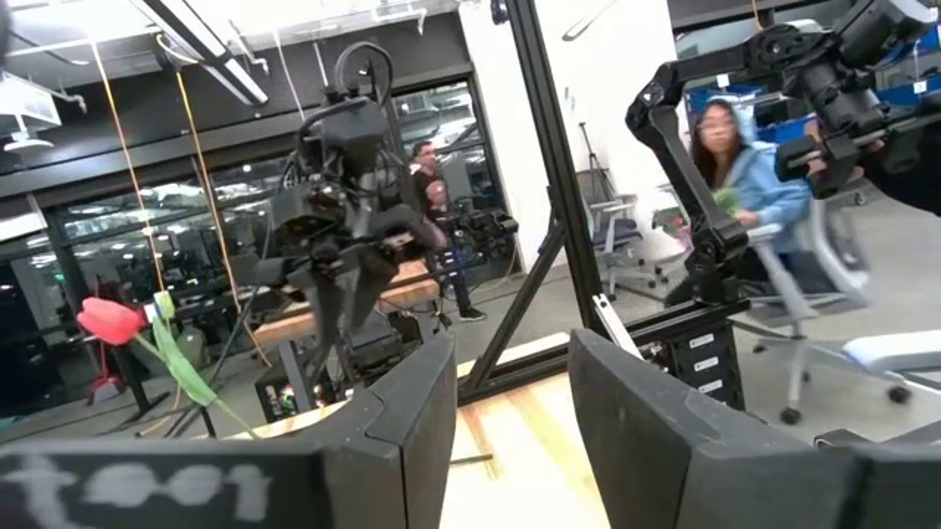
1. Sideways distance, fingertips to the red tulip @ column 109, row 321? Give it in cm. Format: JSON Use signs: + is left.
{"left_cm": 32.6}
2. Along the direction of approach, how far does the red tulip @ column 109, row 321 lie ahead of the tips? Give it in cm. Format: JSON
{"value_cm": 26.9}
